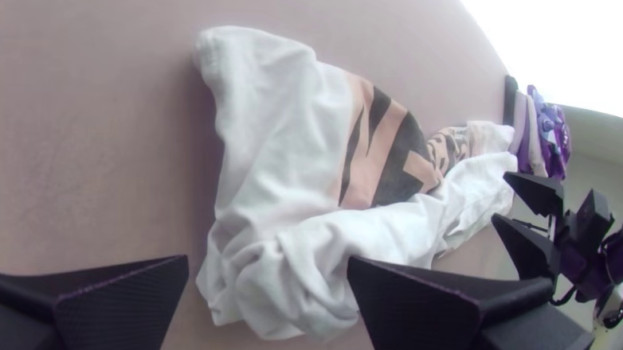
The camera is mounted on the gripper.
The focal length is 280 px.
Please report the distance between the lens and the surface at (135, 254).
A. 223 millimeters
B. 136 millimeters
B
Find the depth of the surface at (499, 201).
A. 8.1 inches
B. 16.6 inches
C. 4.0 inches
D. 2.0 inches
B
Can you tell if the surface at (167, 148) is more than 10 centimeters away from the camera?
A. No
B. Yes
B
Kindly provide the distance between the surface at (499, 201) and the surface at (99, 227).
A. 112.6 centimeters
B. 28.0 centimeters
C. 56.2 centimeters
C
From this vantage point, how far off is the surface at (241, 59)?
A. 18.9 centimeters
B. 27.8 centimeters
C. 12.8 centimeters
C
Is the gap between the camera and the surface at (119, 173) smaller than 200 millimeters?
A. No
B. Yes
B
